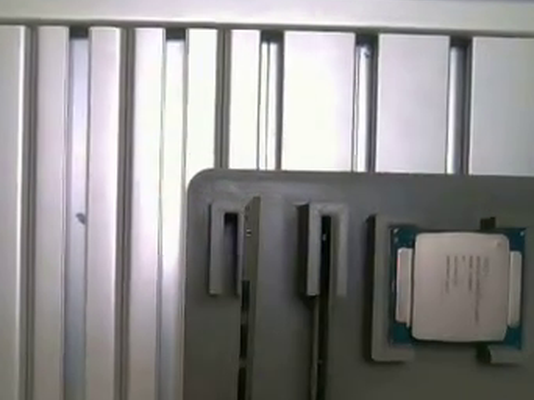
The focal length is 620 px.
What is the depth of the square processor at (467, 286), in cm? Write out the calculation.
Real size ≈ 5.1 cm
Endpoints: (392, 285), (521, 287)
Size in the image = √((521 - 392)² + (287 - 285)²) = 129 px
Depth = focal length × real size / size in the image = 620 × 5.1 / 129 = 24.5 cm
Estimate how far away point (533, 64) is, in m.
0.254
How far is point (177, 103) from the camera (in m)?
0.258
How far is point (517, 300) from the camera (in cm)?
23.7
